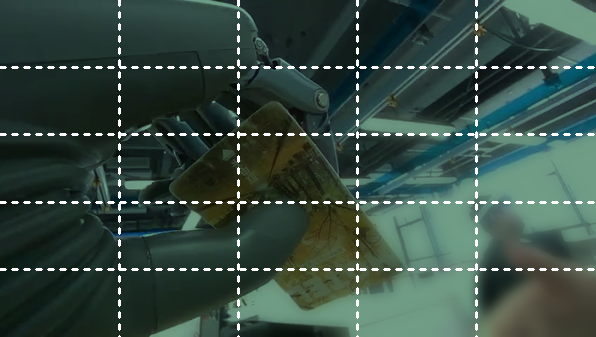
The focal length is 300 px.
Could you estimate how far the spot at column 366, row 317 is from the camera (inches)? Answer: 16.6
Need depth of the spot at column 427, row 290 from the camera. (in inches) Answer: 18.8
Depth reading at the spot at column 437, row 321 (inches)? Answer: 18.1
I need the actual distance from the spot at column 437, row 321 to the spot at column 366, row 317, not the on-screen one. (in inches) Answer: 4.9
